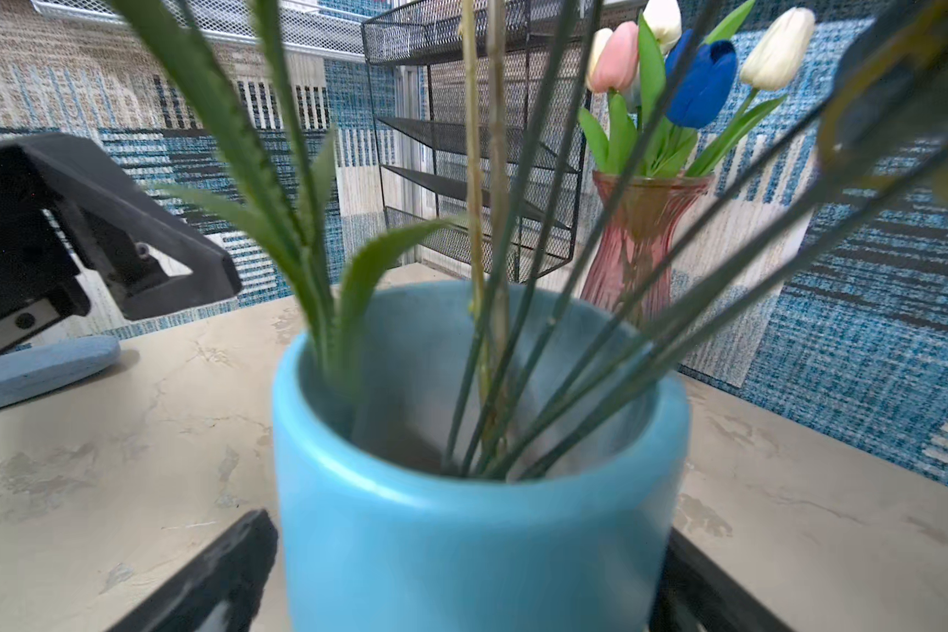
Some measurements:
delta to the vase at (657, 202) (gripper frame): right by 6.9 in, up by 1.3 in, forward by 10.0 in
gripper lateral delta to the white tulip at (770, 67): right by 8.8 in
fingertip approach offset of the white tulip at (770, 67): 9.4 in
EE-frame vertical error the white tulip at (770, 67): up by 4.8 in
